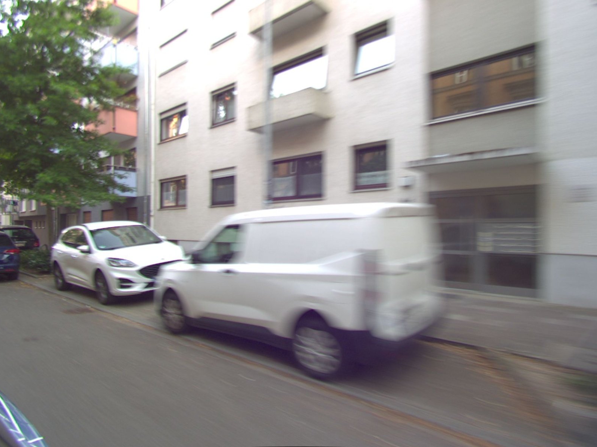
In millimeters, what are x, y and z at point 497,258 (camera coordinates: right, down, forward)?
(3811, 656, 7132)

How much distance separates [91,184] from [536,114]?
535 inches

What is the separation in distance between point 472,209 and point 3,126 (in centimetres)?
1378

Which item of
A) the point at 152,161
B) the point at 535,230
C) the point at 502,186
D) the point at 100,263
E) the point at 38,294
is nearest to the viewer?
the point at 535,230

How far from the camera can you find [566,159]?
6324 mm

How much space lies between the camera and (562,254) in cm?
637

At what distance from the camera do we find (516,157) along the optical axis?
22.2 feet

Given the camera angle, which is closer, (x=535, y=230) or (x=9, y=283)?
(x=535, y=230)

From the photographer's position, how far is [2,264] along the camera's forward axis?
1065 centimetres

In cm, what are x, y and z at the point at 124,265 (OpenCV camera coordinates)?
(-340, 79, 731)

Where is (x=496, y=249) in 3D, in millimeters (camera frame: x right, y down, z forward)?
(3777, 478, 7081)

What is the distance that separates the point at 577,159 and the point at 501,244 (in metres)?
1.82

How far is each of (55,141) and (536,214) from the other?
13073 millimetres

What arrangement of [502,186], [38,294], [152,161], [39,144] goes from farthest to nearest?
[152,161]
[39,144]
[38,294]
[502,186]

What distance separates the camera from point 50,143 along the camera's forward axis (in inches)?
452

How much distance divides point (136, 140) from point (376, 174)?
1236 cm

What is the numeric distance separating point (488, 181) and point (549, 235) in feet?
4.64

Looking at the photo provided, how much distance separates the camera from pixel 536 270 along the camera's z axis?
668 cm

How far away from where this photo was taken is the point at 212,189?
43.4 feet

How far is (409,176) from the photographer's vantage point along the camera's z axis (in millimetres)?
8176

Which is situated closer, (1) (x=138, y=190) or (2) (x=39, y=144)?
(2) (x=39, y=144)

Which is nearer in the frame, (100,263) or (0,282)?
(100,263)

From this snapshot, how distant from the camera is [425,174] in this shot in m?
7.99
